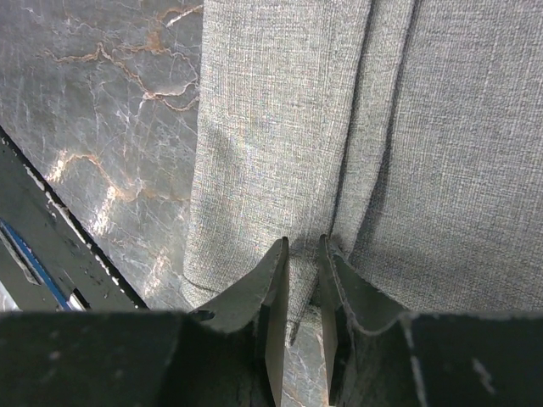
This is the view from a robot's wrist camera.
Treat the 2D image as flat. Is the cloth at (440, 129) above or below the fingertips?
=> Above
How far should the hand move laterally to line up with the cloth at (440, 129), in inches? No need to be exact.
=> Right 2 inches
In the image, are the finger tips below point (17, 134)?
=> Yes
